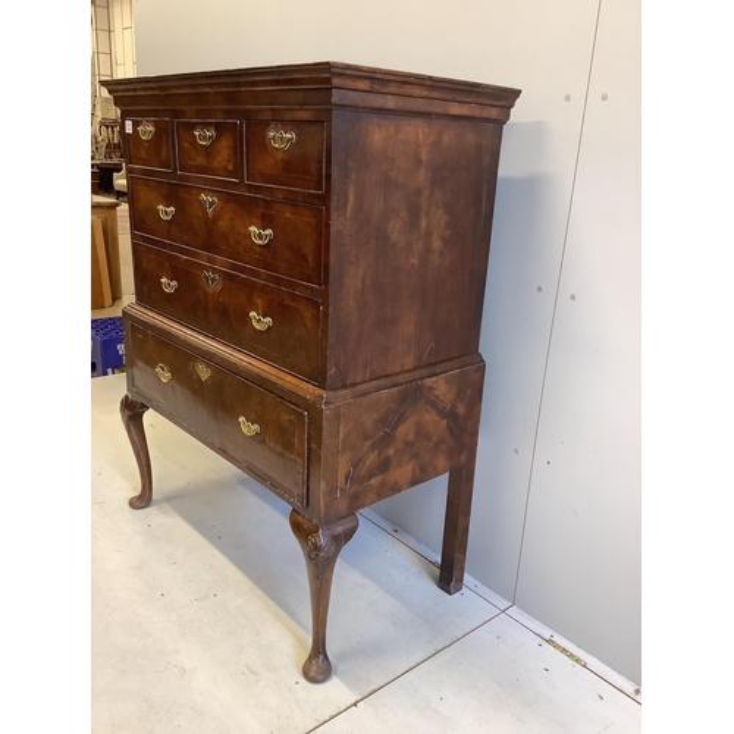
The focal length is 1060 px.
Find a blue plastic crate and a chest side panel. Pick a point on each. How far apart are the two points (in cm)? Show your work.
Blue plastic crate: at (107, 345), depth ≈ 443.4 cm
Chest side panel: at (405, 241), depth ≈ 240.1 cm
Offset in the image plane ≈ 119.0 cm
Depth offset = 443.4 − 240.1 = 203.3 cm
Distance = √(offset in the image plane² + depth offset²) = √(119.0² + 203.3²) = 235.6 cm
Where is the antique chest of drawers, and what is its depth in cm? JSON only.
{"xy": [316, 286], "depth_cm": 231.8}
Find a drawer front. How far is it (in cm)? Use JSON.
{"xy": [234, 226], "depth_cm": 250.8}
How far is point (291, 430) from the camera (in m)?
2.44
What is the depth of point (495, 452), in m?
2.85
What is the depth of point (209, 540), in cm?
311.1
